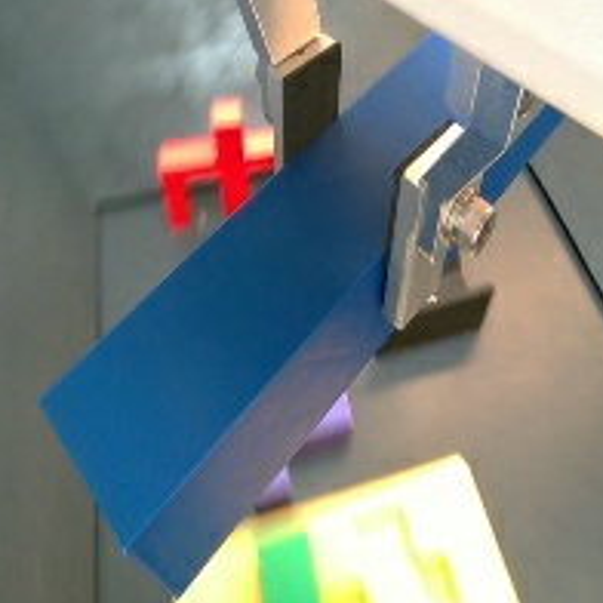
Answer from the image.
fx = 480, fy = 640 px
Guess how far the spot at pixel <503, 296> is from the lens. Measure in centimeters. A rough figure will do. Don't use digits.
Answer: Fifty-two centimetres.
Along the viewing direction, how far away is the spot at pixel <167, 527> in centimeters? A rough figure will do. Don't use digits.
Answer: Eleven centimetres.
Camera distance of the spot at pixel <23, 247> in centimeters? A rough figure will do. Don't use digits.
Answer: Forty-eight centimetres.
